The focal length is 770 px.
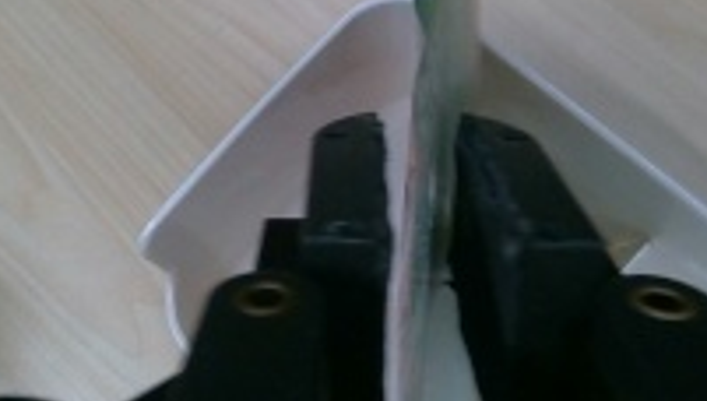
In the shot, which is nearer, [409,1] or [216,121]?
[409,1]

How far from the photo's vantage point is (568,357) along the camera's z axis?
3.08 inches

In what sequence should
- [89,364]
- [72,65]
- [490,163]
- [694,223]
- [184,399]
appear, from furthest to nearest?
1. [72,65]
2. [89,364]
3. [694,223]
4. [490,163]
5. [184,399]

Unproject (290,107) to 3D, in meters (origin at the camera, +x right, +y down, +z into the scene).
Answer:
(-0.021, -0.031, 0.253)

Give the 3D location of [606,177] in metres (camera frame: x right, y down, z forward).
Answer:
(0.082, -0.008, 0.249)

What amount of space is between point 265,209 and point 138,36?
0.373ft

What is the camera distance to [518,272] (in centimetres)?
7.7

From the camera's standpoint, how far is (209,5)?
1.133 feet

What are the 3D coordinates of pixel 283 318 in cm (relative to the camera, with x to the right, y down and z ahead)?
(-0.7, 1.1, 7.3)

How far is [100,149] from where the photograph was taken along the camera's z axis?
1.116 feet

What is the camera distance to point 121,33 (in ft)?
1.141

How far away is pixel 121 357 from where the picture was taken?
0.325 meters

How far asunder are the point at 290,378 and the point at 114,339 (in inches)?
11.08

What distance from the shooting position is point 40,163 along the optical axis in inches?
13.47

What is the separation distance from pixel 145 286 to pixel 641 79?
229 millimetres

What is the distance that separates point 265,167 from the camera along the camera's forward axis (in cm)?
27.0

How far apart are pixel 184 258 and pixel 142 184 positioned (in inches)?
3.24

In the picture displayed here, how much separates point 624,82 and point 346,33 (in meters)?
0.142

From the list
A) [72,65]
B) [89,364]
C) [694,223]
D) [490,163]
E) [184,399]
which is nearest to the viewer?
[184,399]

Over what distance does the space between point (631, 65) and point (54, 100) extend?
25.8cm

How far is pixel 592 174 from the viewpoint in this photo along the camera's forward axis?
25.5 cm

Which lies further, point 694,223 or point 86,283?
point 86,283
